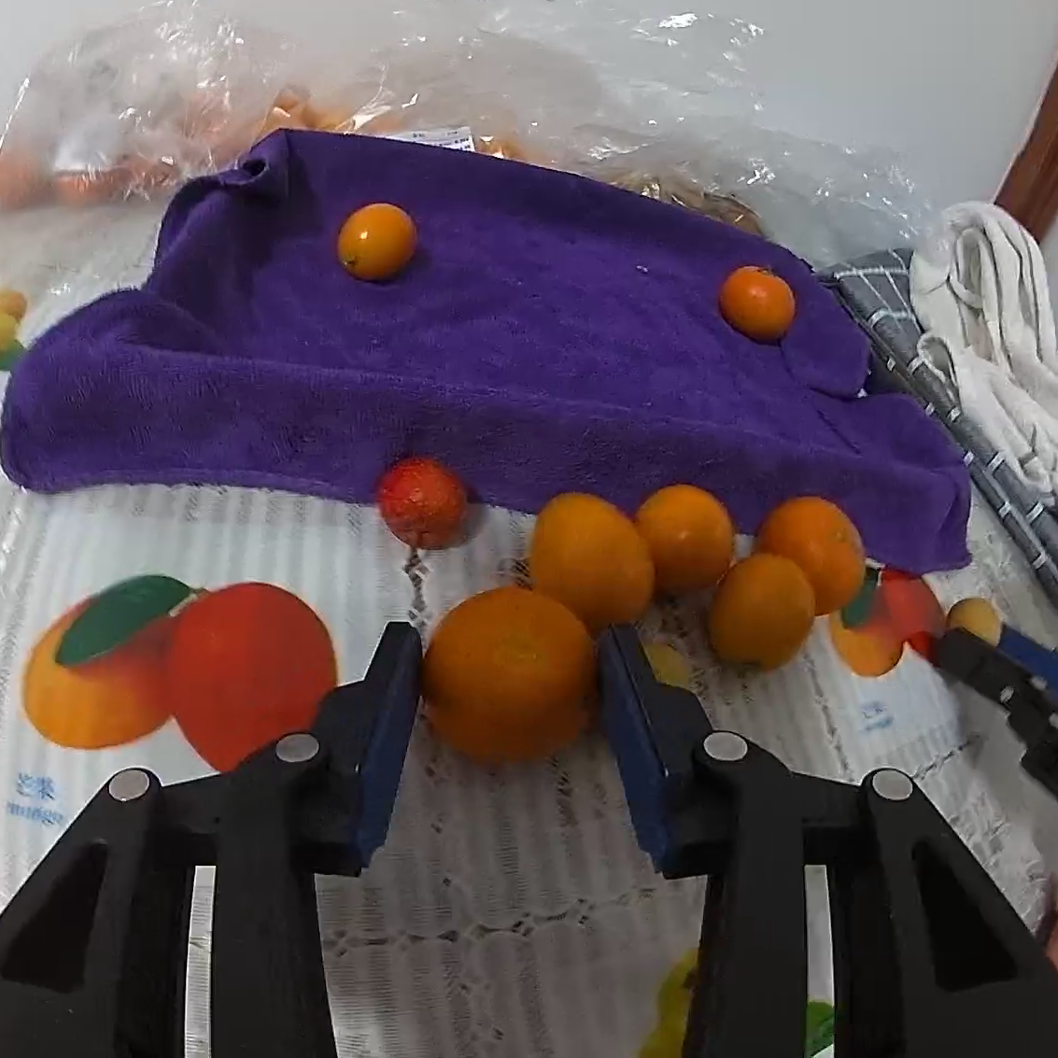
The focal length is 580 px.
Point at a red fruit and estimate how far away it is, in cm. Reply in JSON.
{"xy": [422, 499], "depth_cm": 14.2}
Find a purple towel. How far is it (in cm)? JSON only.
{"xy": [552, 343], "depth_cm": 22.6}
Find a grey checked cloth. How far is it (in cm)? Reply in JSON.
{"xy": [873, 284], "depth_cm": 34.0}
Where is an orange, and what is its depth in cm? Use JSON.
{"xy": [510, 663], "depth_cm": 10.5}
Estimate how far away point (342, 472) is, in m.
0.149
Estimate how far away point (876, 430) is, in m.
0.249
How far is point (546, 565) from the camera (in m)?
0.140
